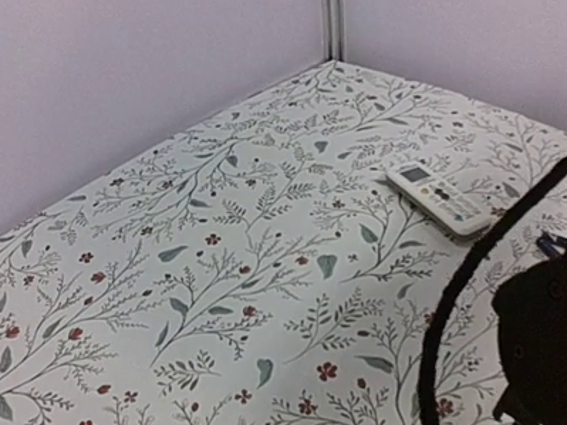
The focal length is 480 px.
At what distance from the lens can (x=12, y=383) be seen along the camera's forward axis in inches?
14.55

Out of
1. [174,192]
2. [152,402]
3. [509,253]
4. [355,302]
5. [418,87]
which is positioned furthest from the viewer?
[418,87]

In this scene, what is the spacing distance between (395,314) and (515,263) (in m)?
0.142

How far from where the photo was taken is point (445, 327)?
1.274 feet

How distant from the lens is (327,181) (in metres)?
0.574

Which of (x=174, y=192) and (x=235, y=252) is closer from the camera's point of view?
(x=235, y=252)

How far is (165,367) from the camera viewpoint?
379 millimetres

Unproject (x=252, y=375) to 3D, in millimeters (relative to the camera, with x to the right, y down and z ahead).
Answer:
(-25, 129, 367)

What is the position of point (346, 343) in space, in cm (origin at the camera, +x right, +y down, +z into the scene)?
(5.1, 10.7, 38.5)

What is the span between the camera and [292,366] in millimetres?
372

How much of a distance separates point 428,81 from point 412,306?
556 mm

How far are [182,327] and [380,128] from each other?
0.406 metres

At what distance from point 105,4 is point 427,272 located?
1.642 ft

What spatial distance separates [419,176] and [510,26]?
365 mm

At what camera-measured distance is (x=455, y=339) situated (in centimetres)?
37.8

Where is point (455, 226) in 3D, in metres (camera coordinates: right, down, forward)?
(0.170, 0.013, 0.460)

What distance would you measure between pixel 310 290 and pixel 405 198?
0.573 feet

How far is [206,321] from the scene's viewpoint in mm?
416

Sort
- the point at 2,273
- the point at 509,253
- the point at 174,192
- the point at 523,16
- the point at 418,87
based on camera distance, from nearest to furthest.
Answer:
the point at 509,253
the point at 2,273
the point at 174,192
the point at 523,16
the point at 418,87

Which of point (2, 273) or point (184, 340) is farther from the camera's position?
point (2, 273)

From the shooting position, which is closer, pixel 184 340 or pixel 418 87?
pixel 184 340

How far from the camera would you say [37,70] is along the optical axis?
0.522m

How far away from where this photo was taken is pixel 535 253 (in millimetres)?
448
